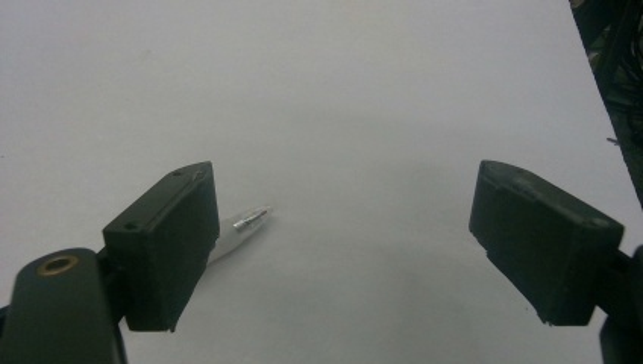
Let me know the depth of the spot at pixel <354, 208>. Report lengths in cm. Approximately 13.8 cm.
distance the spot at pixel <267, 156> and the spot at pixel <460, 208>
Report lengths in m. Approximately 0.086 m.
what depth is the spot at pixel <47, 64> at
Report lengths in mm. Approximately 174 mm.
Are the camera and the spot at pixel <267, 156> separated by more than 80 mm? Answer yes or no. Yes.
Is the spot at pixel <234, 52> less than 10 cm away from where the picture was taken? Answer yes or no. No.
